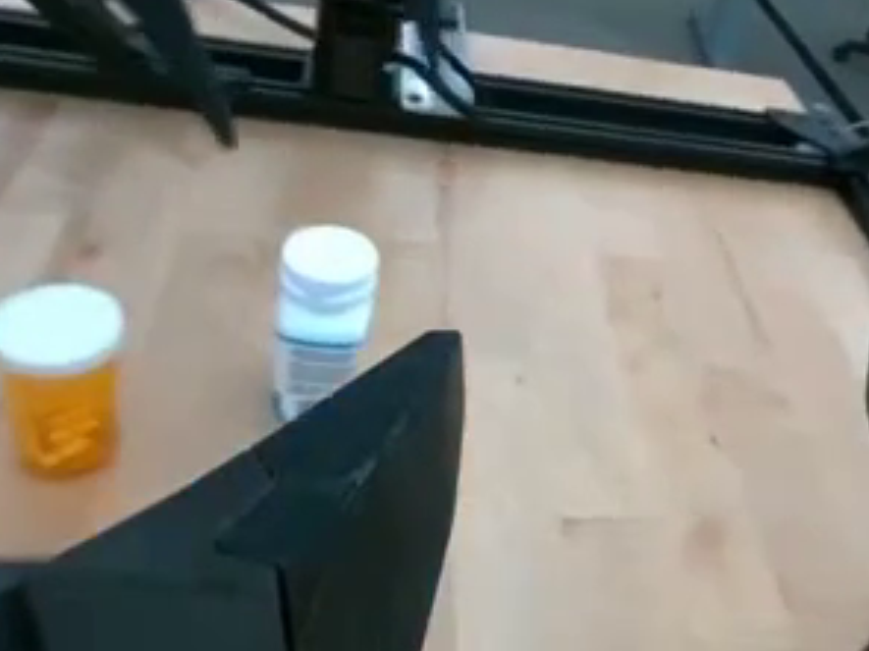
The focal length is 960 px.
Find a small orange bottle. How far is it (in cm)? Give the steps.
Location: (54, 325)
Endpoints: (54, 284), (54, 475)
Span in the image = 475 - 284 = 191 px
True span ≈ 7.5 cm
Depth = focal length × true span / span in the image = 960 × 7.5 / 191 = 37.7 cm
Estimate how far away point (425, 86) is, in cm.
65.9
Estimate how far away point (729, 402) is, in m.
0.497
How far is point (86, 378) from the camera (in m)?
0.349
